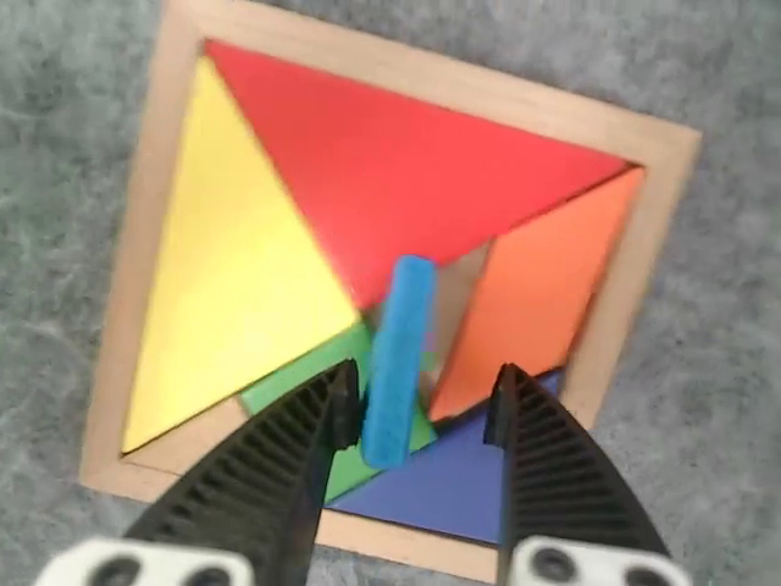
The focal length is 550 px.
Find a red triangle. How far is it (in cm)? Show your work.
Position in the image: (403, 159)
Edge pixels: (358, 304), (418, 100)
Size in the image = sqrt((418 - 358)^2 + (304 - 100)^2) = 213 px
Physical size: about 4.8 cm
Distance from the camera = focal length * physical size / size in the image = 550 * 4.8 / 213 = 12.4 cm
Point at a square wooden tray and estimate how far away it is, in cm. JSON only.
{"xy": [136, 243], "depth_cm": 13.1}
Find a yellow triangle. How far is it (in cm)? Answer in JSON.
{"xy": [238, 269], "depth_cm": 13.0}
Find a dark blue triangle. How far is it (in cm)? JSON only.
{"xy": [450, 481], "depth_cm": 13.9}
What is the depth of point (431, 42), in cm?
12.8
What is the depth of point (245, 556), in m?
0.076
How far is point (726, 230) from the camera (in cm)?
13.5
